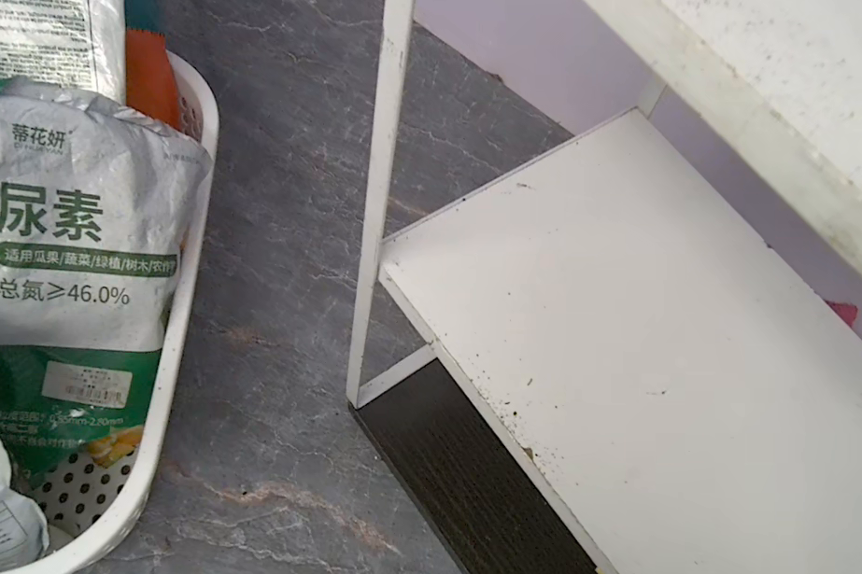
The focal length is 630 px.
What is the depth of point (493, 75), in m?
0.615
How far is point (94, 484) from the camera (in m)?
0.393
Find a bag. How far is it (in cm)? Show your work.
Location: (88, 179)
Edge pixels: (82, 90), (84, 447)
Size in the image = sqrt((84 - 82)**2 + (447 - 90)**2) = 357 px
Physical size ~ 18.0 cm
Depth = focal length * physical size / size in the image = 630 * 18.0 / 357 = 31.8 cm
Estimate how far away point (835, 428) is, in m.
0.309
